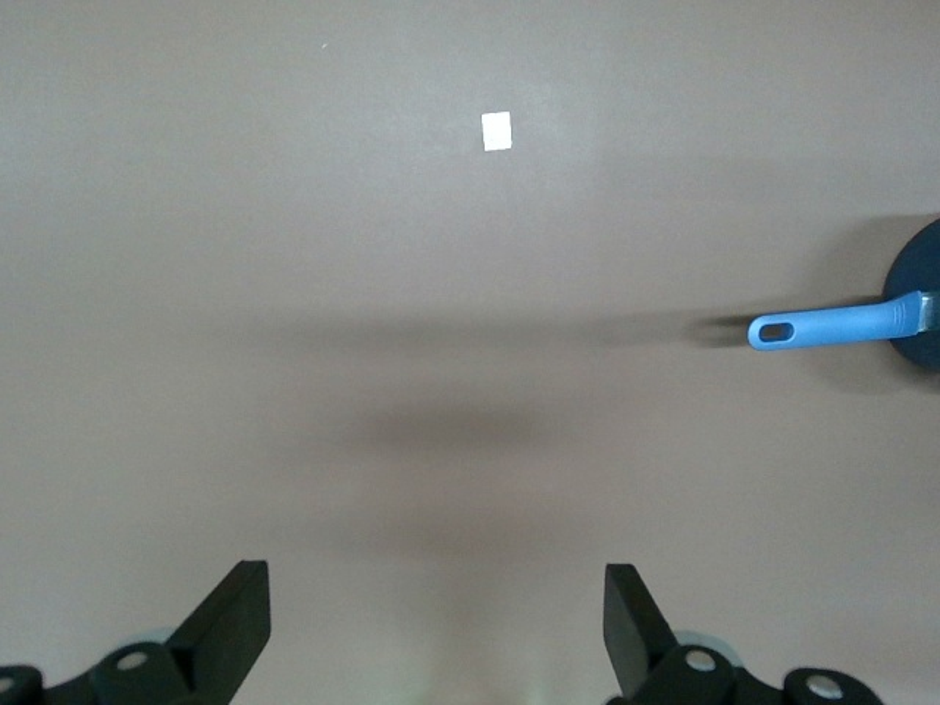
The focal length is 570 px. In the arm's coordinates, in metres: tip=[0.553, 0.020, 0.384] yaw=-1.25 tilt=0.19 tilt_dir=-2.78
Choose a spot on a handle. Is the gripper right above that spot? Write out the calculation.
Handle: at (830, 326)
Where the gripper would land: (459, 309)
Gap right in the picture ~ 0.300 m
Gap up in the picture ~ -0.003 m
Picture right, in the arm's axes = (cos(yaw), sin(yaw)) = (cos(-1.25), sin(-1.25)) = (0.315, -0.949)
Picture up, in the arm's axes = (-sin(yaw), cos(yaw)) = (0.949, 0.315)
Move = gap right * picture right + gap up * picture up = 0.300 * (0.315, -0.949) + (-0.003) * (0.949, 0.315) = (0.092, -0.286) m
Target = tip + move = (0.553, 0.020) + (0.092, -0.286) = (0.645, -0.266) m
Distance to move = sqrt(0.092**2 + (-0.286)**2) = 0.300 m
Lined up (within 0.02 m)? 0.300 >= 0.02, so no
